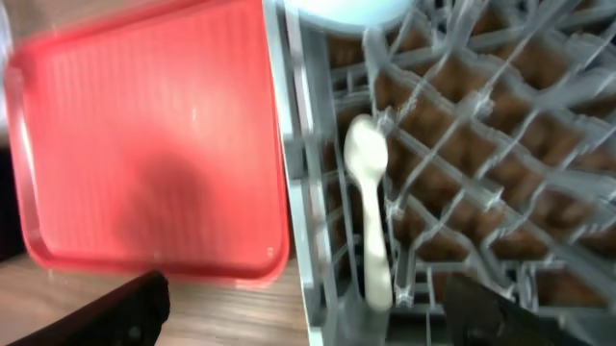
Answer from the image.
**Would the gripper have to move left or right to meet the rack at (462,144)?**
right

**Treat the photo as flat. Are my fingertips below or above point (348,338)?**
above

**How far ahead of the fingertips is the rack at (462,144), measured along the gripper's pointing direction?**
about 16.5 cm

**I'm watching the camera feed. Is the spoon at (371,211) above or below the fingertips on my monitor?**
above

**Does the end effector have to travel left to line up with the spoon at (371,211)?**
no

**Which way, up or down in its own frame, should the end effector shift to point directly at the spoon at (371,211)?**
down

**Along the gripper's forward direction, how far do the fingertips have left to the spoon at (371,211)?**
about 14.4 cm

